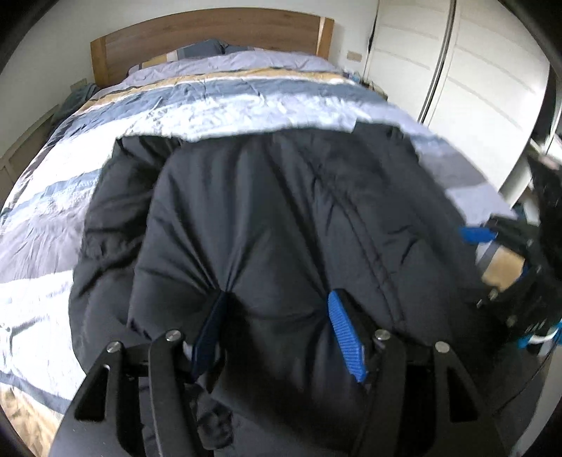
So which is further, the point at (235,166) or the large black puffer jacket at (267,218)?
Answer: the point at (235,166)
Of the point at (189,165) and the point at (237,272), which lies nearer to the camera?
Answer: the point at (237,272)
Could you estimate how far the point at (306,400) is from the camera?
Answer: 8.1 cm
Of the two, the point at (390,91) and the point at (161,89), which one is farther back?
Answer: the point at (390,91)
Along the viewing direction, how far away is the point at (190,275)?
Answer: 11.6 cm
